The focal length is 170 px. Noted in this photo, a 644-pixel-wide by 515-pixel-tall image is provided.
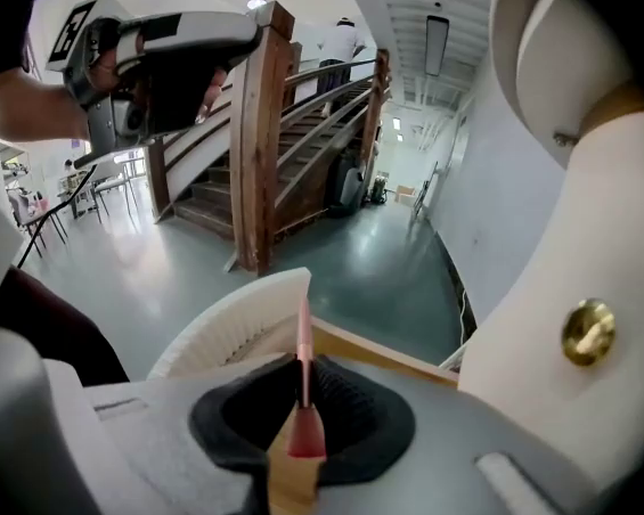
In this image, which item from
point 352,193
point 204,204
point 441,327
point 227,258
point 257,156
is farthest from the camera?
point 352,193

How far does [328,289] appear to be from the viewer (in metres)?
1.024

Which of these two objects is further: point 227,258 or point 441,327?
point 227,258

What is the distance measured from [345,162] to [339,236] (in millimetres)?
881

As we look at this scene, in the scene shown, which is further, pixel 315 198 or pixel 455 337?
pixel 315 198

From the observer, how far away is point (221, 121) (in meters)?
1.636

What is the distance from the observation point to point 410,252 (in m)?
1.717

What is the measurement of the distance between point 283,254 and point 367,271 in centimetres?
63.9

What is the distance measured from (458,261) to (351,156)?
152.6 cm

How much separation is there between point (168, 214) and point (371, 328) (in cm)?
222.5

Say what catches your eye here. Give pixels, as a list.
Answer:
- brass knob (588, 332)
- open drawer (241, 317)

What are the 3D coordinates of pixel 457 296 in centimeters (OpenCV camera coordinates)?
(102.4, 27.8, 111.0)

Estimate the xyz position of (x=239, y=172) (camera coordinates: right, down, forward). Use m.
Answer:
(-0.378, -0.407, 0.717)

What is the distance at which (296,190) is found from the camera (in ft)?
4.378

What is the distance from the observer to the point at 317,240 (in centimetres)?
152.8

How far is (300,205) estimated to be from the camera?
4.834ft

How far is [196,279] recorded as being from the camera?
34.26 inches

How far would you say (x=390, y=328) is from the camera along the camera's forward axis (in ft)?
2.773
